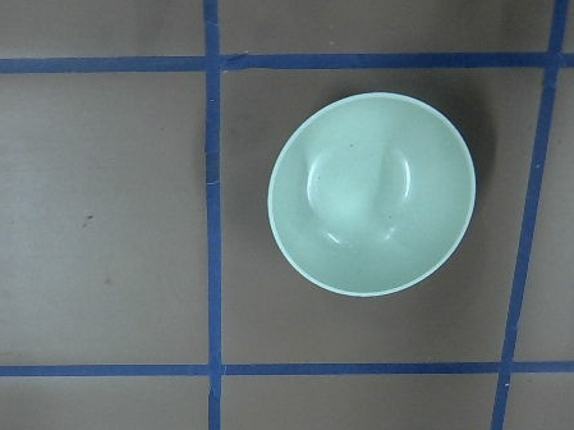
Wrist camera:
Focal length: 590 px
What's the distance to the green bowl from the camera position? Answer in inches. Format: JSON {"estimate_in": 17}
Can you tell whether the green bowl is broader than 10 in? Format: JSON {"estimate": false}
